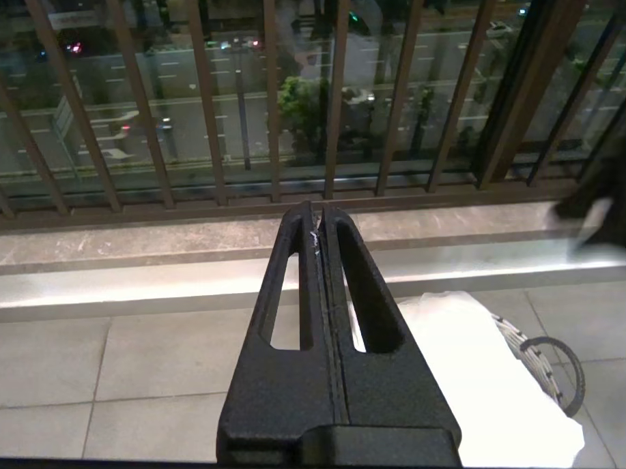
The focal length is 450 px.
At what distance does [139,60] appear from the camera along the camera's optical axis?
78.4 cm

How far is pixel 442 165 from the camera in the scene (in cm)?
106.3

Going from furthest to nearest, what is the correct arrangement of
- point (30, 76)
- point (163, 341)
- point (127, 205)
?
point (163, 341) > point (127, 205) > point (30, 76)

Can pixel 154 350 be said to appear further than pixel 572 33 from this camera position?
Yes

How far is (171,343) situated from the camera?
1.159 meters

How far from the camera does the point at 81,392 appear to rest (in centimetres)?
106.3

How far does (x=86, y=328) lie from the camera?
1170 millimetres

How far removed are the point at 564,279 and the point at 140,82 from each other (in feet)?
3.988

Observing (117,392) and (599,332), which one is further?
(599,332)

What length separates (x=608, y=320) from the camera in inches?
49.92

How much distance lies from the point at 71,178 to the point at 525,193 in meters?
1.079

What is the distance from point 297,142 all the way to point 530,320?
0.804 m

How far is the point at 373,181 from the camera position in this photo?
3.611 ft

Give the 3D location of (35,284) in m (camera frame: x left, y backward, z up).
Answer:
(0.707, -1.079, -0.127)

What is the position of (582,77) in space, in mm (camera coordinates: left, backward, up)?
(-535, -934, 314)

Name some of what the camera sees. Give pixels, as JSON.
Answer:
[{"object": "laundry basket", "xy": [548, 361]}]

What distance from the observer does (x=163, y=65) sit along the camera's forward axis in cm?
80.1

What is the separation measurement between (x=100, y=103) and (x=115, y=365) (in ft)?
2.172
